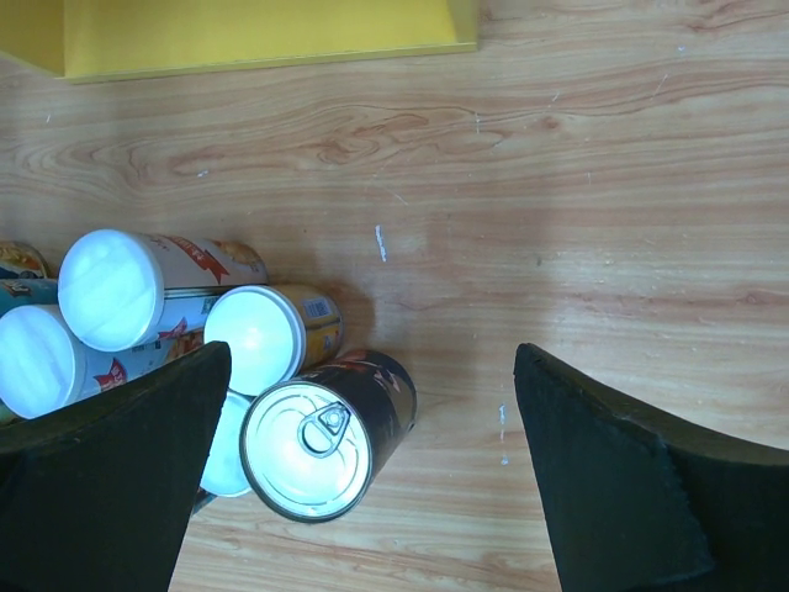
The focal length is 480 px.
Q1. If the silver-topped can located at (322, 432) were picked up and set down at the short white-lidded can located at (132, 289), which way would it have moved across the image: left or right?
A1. Left

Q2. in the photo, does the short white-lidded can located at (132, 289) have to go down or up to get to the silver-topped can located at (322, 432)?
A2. Down

